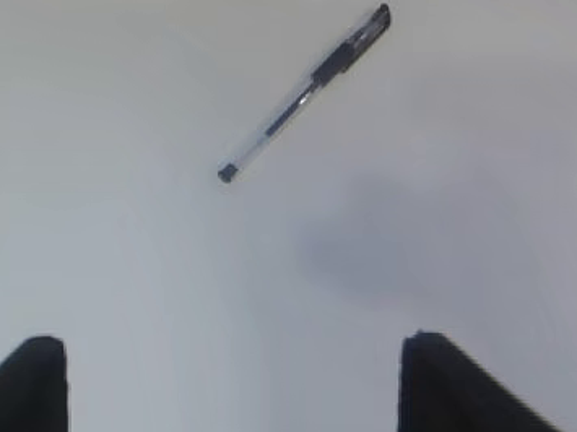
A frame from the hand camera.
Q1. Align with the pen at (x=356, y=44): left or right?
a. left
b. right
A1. b

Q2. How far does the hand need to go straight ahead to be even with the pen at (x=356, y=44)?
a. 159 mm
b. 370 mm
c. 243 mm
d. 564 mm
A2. b

